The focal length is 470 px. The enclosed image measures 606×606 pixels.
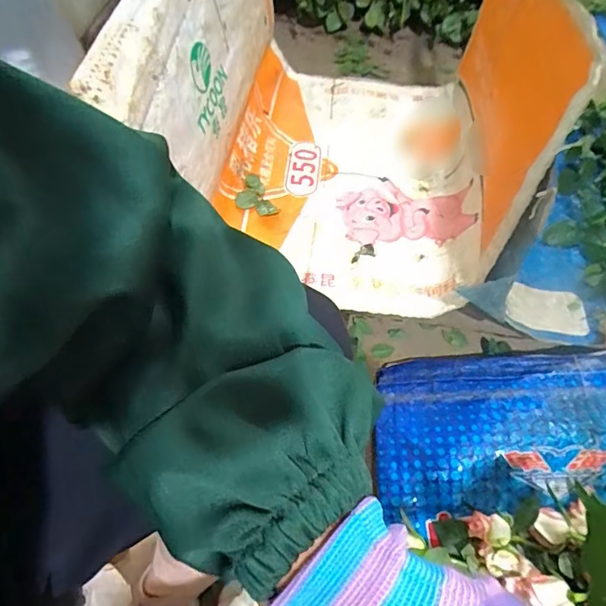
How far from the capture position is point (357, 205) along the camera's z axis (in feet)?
2.62

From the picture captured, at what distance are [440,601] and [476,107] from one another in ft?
2.66

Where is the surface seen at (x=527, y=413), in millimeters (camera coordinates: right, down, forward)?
(301, 149, 627)

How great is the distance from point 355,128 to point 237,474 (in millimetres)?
898

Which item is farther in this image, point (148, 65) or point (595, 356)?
point (595, 356)

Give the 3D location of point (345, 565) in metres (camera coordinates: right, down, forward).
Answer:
(0.016, 0.099, 0.179)

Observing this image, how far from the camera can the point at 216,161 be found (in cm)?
64.9

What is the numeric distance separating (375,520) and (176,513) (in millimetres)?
78

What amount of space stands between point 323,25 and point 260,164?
81.3cm

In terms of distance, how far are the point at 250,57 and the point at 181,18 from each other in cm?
25.0

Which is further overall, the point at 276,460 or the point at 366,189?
the point at 366,189

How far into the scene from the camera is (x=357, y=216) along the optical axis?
2.577ft

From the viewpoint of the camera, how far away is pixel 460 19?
1.31m

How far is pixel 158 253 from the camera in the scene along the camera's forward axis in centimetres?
21.4

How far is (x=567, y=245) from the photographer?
2.545 feet

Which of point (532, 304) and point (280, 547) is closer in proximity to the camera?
point (280, 547)

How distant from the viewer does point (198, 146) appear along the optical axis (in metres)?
0.58

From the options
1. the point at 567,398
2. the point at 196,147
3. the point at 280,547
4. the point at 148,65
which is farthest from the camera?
the point at 567,398

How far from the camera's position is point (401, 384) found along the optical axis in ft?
2.28

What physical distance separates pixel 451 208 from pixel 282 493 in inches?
27.23

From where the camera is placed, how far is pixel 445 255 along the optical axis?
2.410ft

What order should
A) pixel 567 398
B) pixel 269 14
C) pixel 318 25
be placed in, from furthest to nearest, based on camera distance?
pixel 318 25 > pixel 269 14 > pixel 567 398

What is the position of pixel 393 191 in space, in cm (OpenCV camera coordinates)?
(16.3, -20.0, 83.6)
